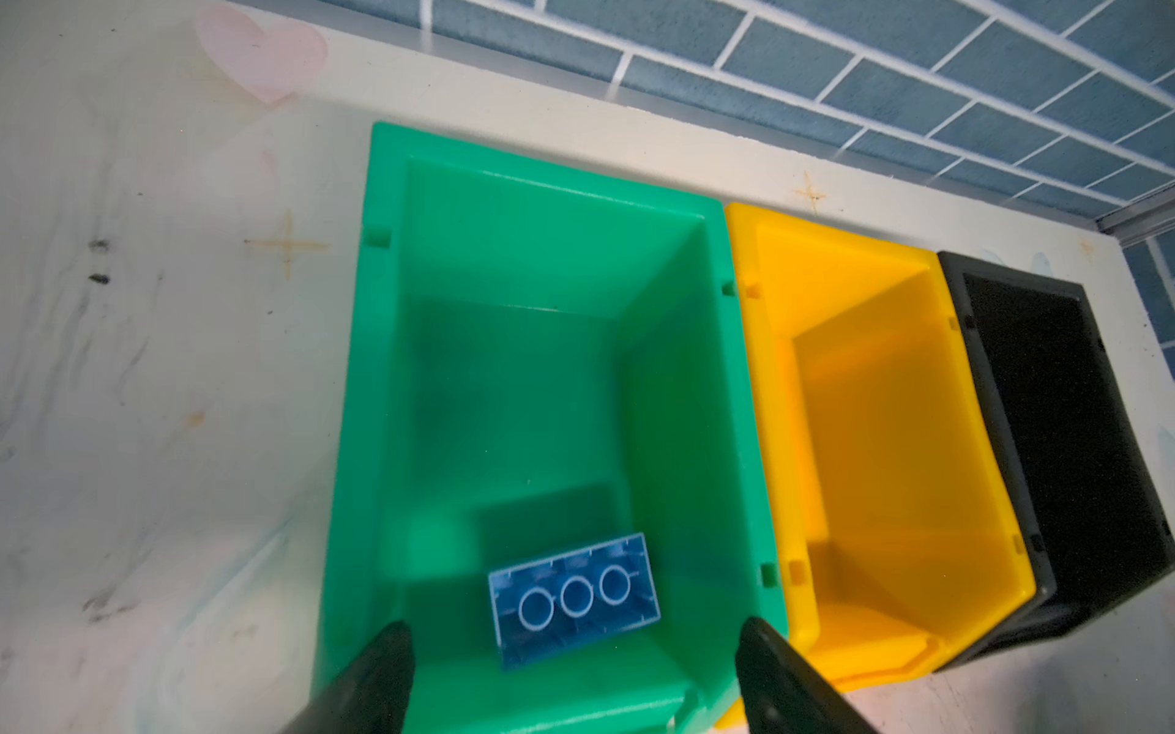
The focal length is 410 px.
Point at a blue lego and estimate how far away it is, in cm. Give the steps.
Location: (577, 597)
Opposite edges: (494, 622), (652, 580)
Size in pixels = sqrt((652 - 494)^2 + (622 - 580)^2) = 163 px
True size ≈ 6.2 cm
Depth = focal length * true size / size in pixels = 410 * 6.2 / 163 = 15.6 cm
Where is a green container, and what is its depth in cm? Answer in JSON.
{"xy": [548, 414], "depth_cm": 19.0}
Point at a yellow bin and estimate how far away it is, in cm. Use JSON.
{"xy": [903, 559], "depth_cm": 19.5}
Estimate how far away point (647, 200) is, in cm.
14.2
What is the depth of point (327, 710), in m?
0.068
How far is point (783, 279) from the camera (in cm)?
18.7
